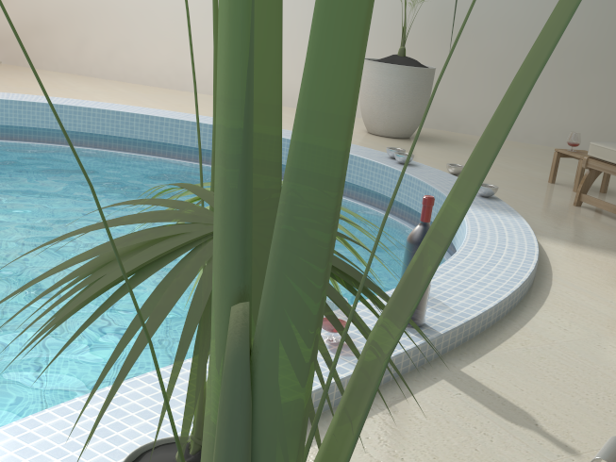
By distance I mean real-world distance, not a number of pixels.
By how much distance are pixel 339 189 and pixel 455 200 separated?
8 centimetres

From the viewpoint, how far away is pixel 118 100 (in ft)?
25.5

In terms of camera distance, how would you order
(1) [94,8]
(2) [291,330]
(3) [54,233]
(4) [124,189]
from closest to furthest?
(2) [291,330], (3) [54,233], (4) [124,189], (1) [94,8]

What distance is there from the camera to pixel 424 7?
8.26 metres

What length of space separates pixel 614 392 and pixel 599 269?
1521 mm

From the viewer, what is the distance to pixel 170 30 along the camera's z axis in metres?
8.98

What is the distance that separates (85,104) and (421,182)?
2966 mm

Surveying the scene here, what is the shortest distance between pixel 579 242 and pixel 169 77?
5715 millimetres

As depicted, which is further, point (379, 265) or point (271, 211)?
point (379, 265)

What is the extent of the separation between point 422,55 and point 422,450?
22.0ft

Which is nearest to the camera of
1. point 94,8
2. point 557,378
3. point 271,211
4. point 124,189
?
point 271,211

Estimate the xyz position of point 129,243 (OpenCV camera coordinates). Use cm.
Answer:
(-19, 1, 89)

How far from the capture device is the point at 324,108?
0.24 metres

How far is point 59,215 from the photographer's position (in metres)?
4.79

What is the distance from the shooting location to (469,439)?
221 centimetres

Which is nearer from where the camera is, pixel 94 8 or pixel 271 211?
pixel 271 211

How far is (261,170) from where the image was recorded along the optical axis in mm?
342

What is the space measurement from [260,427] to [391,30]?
27.6 ft

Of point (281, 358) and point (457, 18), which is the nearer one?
point (281, 358)

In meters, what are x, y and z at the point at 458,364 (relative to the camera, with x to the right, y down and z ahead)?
(0.49, 0.43, 2.70)

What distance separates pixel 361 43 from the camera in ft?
0.78

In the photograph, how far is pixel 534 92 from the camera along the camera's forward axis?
8173 millimetres

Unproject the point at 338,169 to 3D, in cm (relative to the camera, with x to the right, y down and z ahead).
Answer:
(1, -2, 25)
